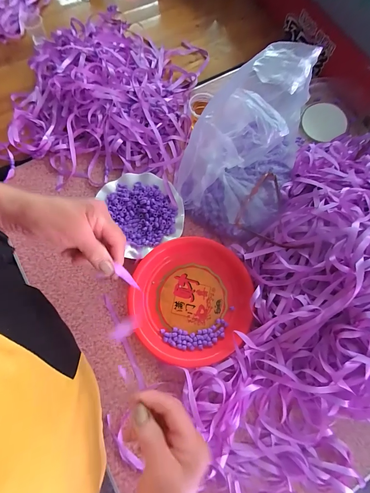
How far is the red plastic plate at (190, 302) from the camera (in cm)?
45.9
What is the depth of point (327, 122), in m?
0.558
